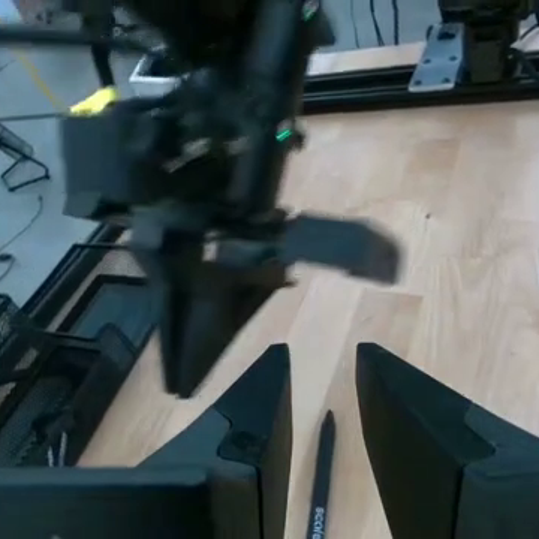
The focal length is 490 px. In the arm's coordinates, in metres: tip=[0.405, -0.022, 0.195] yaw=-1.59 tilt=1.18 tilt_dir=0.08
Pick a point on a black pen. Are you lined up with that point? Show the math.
Black pen: pixel (325, 478)
Where the gripper would land if lowered vertically: below the picture
Offset right in the picture ≈ -0.028 m
Offset up in the picture ≈ 0.063 m
Picture right, in the arm's axes = (cos(yaw), sin(yaw)) = (cos(-1.59), sin(-1.59)) = (-0.019, -1.000)
Picture up, in the arm's axes = (-sin(yaw), cos(yaw)) = (1.000, -0.019)
Move = offset right × picture right + offset up × picture up = -0.028 × (-0.019, -1.000) + 0.063 × (1.000, -0.019) = (0.064, 0.027) m
Goal = tip + move = (0.405, -0.022) + (0.064, 0.027) = (0.469, 0.005) m
Distance to move = √(0.064² + 0.027²) = 0.069 m
Lined up (within 0.02 m)? 0.069 ≥ 0.02, so no
